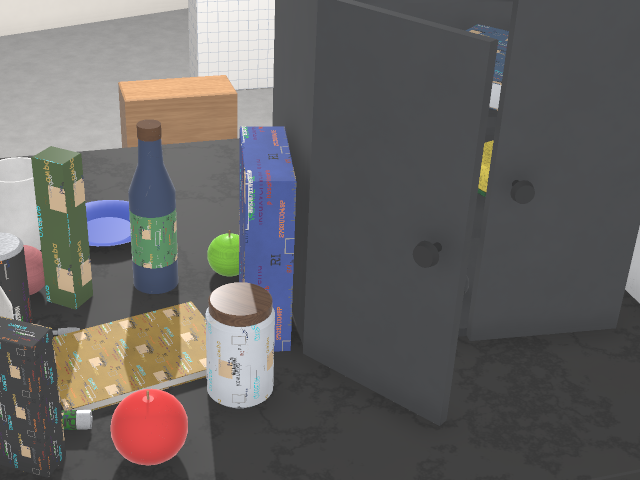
Q1. Estimate the camera's range to the bottle at column 152, row 215.
A1. 4.1 ft

Q2. Identify the one closer to the camera: the surface at column 266, row 115 or the box at column 63, row 226.
A2. the box at column 63, row 226

Q3. distance from camera to the book at column 130, row 357?
A3. 3.9 ft

